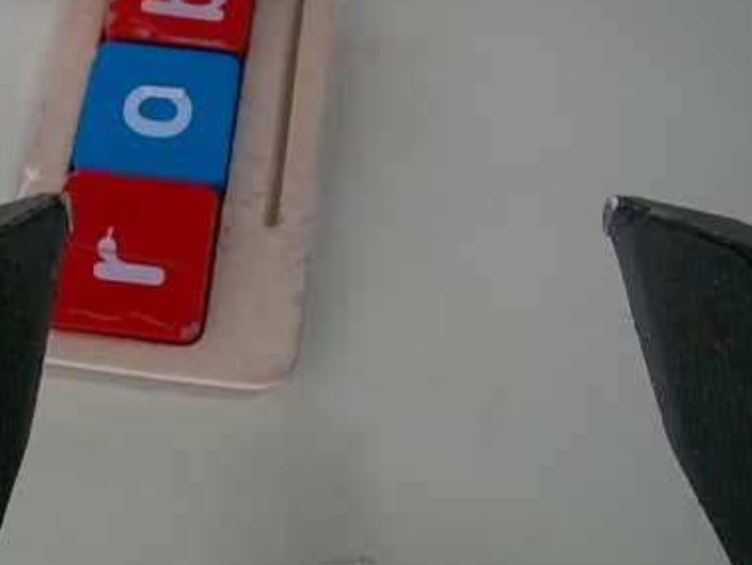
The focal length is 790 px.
Next, the distance between the red tile located at (138, 257) and the blue block located at (160, 104). In cm, please. Leave out the unit. Answer: 3.3
Width of the blue block please. In cm, please. Leave out the unit. Answer: 3.1
